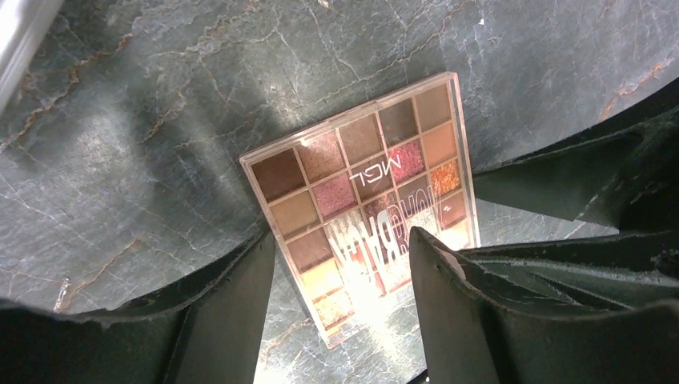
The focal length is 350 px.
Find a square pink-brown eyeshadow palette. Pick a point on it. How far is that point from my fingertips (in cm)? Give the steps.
Where the fingertips would meet: pixel (340, 236), depth ≈ 14.9 cm
Square pink-brown eyeshadow palette: pixel (363, 178), depth ≈ 15.8 cm
Forward = object depth - fingertip depth = 15.8 - 14.9 = 0.9 cm
Right of the fingertips ≈ 1.1 cm
Down from the fingertips ≈ -2.5 cm
Total distance = √(forward² + right² + down²) = √(0.9² + 1.1² + (-2.5)²) = 2.9 cm
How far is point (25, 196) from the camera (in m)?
0.112
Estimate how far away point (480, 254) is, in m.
0.145
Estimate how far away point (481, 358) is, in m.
0.072
